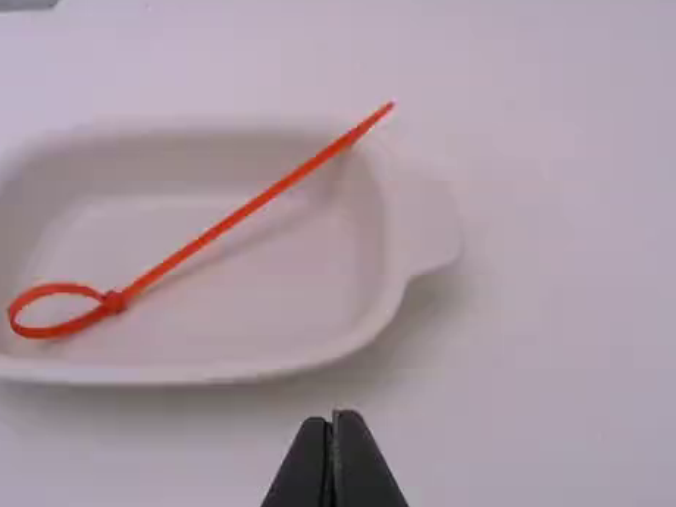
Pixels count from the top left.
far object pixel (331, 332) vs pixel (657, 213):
pixel (657, 213)
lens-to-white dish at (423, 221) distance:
25.2 cm
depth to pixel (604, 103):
36.2 cm
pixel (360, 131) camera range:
28.3 cm
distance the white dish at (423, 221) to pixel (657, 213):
13.7 cm
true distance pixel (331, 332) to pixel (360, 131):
10.1 cm
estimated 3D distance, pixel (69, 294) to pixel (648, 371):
25.7 cm
